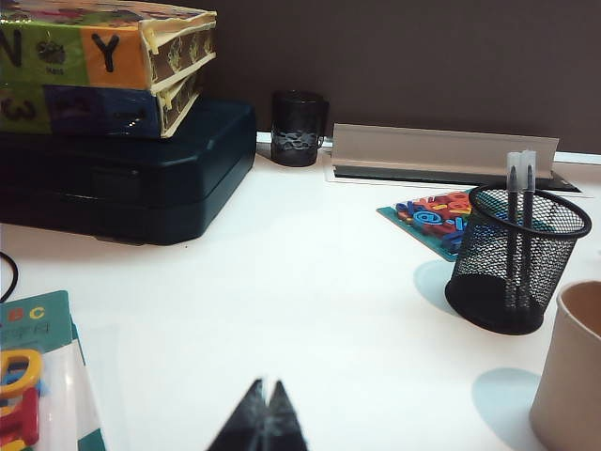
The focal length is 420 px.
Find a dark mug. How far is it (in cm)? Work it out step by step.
Pixel: (298, 128)
Edge pixels: (298, 167), (300, 91)
Size in the image = sqrt((300 - 298)^2 + (167 - 91)^2) = 76 px
Real size: about 11.3 cm
Distance = focal length * real size / size in the image = 420 * 11.3 / 76 = 62.4 cm
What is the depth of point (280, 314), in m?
0.351
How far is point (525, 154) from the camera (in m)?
0.368
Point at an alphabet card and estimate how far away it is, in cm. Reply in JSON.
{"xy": [431, 215], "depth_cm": 51.0}
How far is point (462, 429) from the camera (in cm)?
26.9
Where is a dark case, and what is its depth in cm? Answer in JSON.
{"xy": [122, 178], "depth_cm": 39.4}
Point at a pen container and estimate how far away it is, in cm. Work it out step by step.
Pixel: (516, 258)
Edge pixels: (499, 331), (535, 190)
Size in the image = sqrt((535 - 499)^2 + (331 - 190)^2) = 146 px
Real size: about 12.5 cm
Distance = focal length * real size / size in the image = 420 * 12.5 / 146 = 36.0 cm
